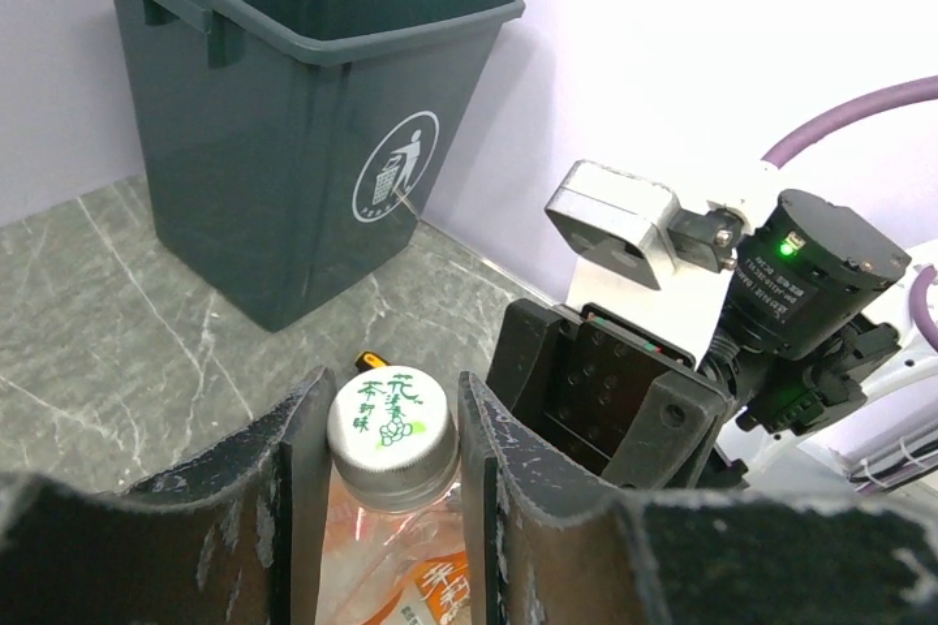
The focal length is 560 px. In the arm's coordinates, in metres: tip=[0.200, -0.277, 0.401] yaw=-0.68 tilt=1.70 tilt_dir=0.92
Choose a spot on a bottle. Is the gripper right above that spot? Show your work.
Bottle: pixel (391, 554)
Going straight down, the gripper lands: below the image
Error right in the image ≈ 0.020 m
Error up in the image ≈ -0.003 m
Image right, in the arm's axes = (cos(yaw), sin(yaw)) = (cos(-0.68), sin(-0.68)) = (0.778, -0.629)
Image up, in the arm's axes = (-sin(yaw), cos(yaw)) = (0.629, 0.778)
Move = error right · image right + error up · image up = 0.020 · (0.778, -0.629) + (-0.003) · (0.629, 0.778) = (0.014, -0.015) m
New position = tip + move = (0.200, -0.277) + (0.014, -0.015) = (0.214, -0.292) m
Length of the move = √(0.014² + (-0.015)²) = 0.021 m
Lined up (within 0.02 m)? 0.021 ≥ 0.02, so no
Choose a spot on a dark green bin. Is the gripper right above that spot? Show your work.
Dark green bin: pixel (304, 97)
Going straight down, the gripper lands: below the image
Error right in the image ≈ -0.066 m
Error up in the image ≈ 0.298 m
Image right, in the arm's axes = (cos(yaw), sin(yaw)) = (cos(-0.68), sin(-0.68)) = (0.778, -0.629)
Image up, in the arm's axes = (-sin(yaw), cos(yaw)) = (0.629, 0.778)
Move = error right · image right + error up · image up = -0.066 · (0.778, -0.629) + 0.298 · (0.629, 0.778) = (0.136, 0.273) m
New position = tip + move = (0.200, -0.277) + (0.136, 0.273) = (0.336, -0.004) m
Length of the move = √(0.136² + 0.273²) = 0.305 m
Lined up (within 0.02 m)? 0.305 ≥ 0.02, so no
